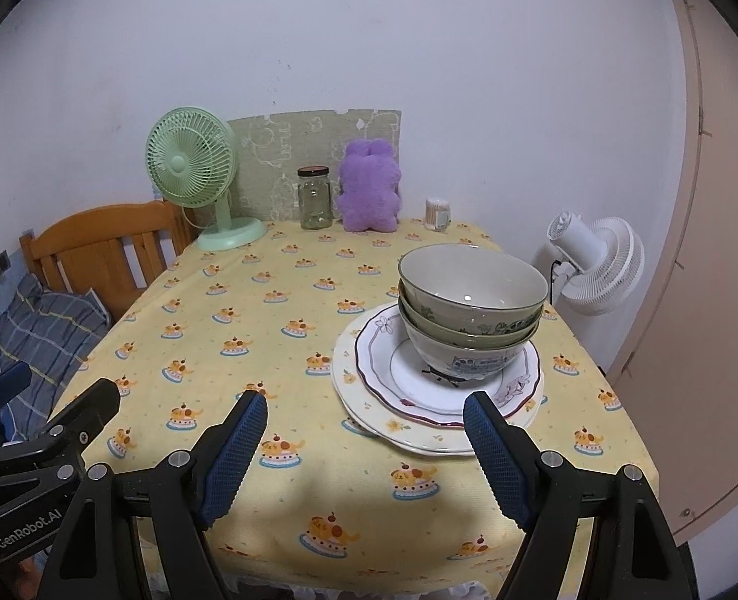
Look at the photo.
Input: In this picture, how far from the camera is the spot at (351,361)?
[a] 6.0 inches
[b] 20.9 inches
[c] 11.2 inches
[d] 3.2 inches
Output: [c] 11.2 inches
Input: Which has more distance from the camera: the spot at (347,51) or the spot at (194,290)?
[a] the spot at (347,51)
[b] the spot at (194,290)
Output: [a] the spot at (347,51)
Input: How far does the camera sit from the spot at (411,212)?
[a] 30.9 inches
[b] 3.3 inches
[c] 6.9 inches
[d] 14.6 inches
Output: [a] 30.9 inches
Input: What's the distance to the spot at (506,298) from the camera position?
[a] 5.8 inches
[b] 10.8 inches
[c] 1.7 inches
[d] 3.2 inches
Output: [b] 10.8 inches
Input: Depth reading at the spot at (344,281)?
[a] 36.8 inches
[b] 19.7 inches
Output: [b] 19.7 inches
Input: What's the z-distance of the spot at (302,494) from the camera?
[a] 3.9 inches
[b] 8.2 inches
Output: [b] 8.2 inches
